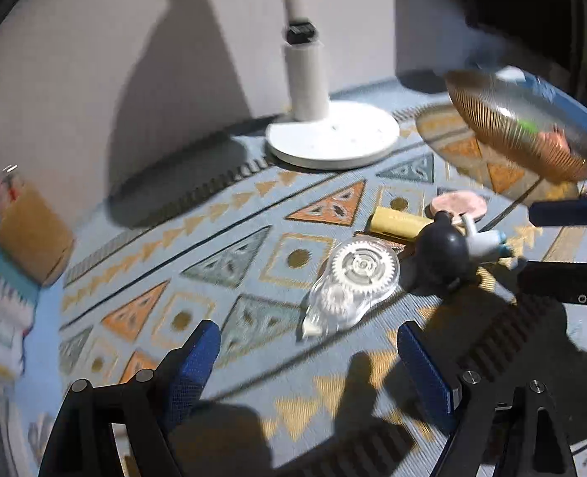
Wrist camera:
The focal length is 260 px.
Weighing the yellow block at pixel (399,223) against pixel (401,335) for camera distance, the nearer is pixel (401,335).
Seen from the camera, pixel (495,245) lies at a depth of 12.5 centimeters.
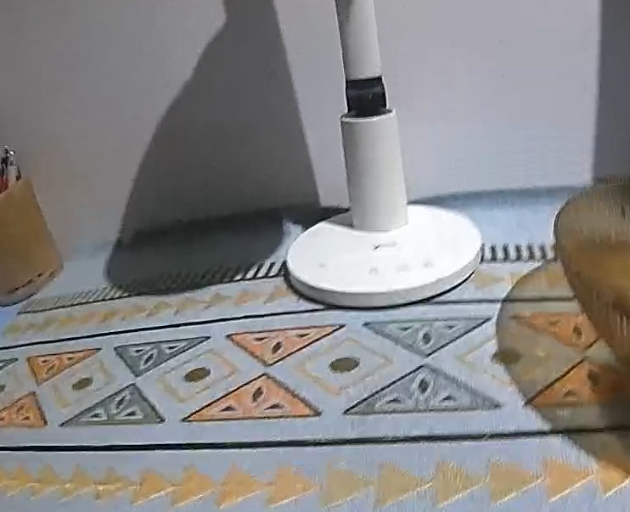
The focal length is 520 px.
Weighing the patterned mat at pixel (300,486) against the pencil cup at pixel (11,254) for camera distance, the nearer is the patterned mat.
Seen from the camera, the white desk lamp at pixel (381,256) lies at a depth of 40.1 centimeters.
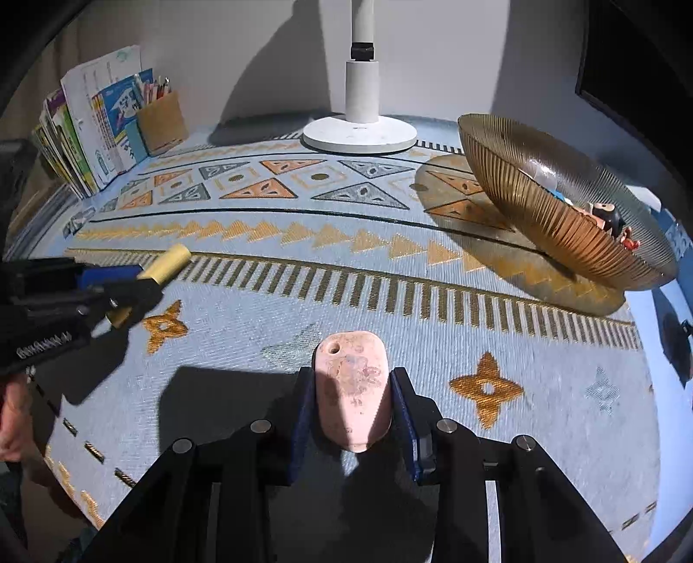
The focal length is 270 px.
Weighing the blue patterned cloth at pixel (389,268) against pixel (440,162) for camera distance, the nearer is the blue patterned cloth at pixel (389,268).
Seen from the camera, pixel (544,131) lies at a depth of 29.0 centimeters.
